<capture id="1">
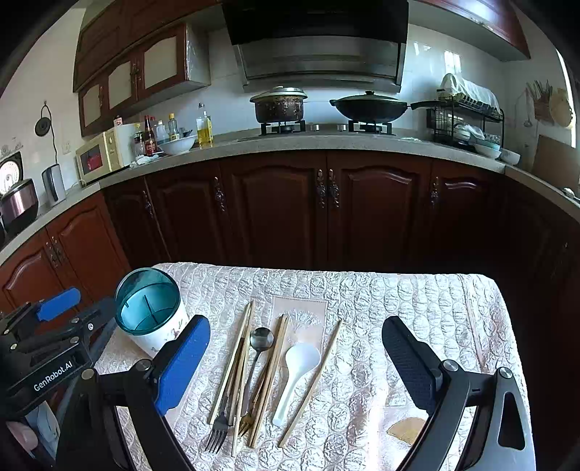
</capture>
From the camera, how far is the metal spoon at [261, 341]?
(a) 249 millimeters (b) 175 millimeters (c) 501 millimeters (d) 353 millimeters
d
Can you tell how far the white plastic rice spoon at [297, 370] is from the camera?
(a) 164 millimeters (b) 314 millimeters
b
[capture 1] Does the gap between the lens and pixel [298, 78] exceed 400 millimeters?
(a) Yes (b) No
a
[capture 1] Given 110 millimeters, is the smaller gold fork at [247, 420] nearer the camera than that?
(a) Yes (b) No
b
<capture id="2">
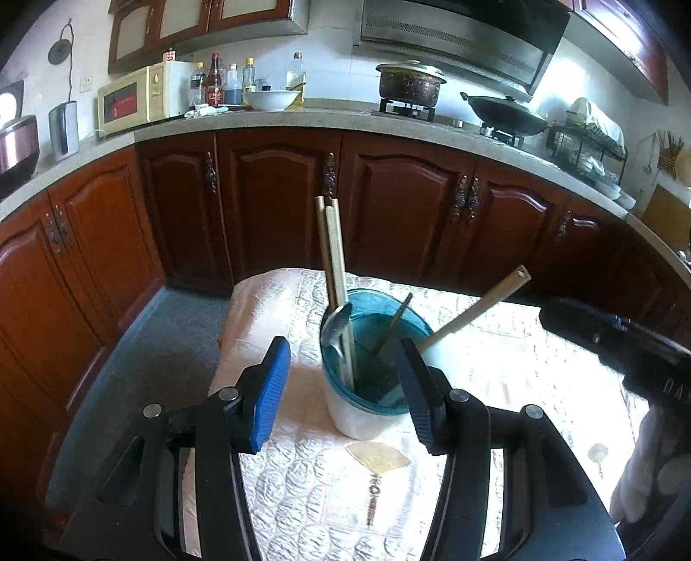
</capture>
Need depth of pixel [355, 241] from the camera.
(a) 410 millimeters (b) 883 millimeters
b
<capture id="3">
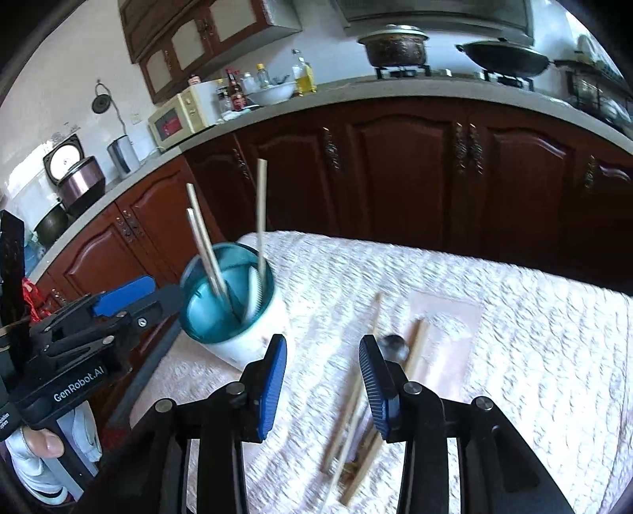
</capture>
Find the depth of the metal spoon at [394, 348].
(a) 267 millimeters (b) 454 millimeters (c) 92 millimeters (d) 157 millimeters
a
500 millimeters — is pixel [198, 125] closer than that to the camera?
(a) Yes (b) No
b
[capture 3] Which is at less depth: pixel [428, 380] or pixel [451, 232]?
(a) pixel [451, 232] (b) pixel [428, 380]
b
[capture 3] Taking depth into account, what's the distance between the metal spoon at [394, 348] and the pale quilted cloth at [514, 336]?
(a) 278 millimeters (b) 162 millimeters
b
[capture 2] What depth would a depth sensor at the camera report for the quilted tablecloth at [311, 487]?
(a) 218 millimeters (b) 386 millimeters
a
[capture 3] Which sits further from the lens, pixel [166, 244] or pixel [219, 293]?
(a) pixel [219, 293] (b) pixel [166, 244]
b
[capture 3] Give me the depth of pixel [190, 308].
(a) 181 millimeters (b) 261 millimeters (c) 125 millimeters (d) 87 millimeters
b
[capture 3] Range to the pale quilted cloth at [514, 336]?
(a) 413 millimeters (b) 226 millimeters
b
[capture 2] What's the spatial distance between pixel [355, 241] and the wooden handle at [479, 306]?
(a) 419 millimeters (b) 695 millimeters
b
